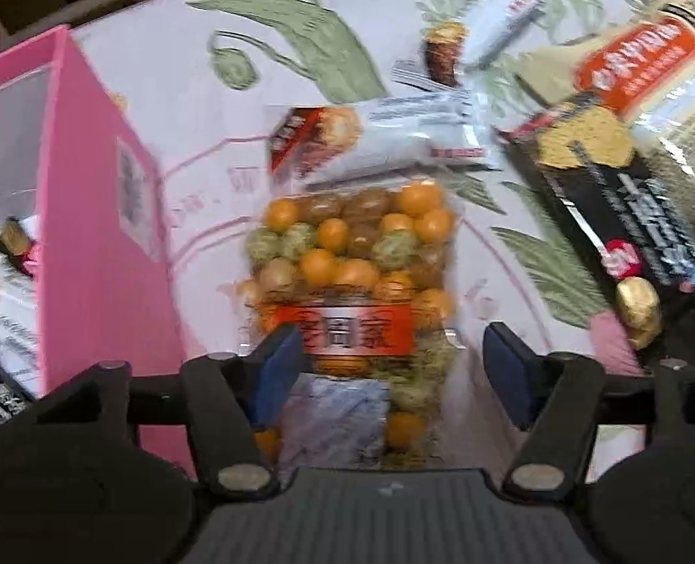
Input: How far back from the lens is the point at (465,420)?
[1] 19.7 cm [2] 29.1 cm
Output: 1
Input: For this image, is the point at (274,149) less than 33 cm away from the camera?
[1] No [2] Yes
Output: 2
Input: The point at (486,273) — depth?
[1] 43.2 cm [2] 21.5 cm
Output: 2
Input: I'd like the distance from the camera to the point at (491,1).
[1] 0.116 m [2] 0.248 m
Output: 2
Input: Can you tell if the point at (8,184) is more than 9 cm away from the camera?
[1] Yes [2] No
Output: 1
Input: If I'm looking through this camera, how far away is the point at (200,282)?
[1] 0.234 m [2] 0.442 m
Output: 1
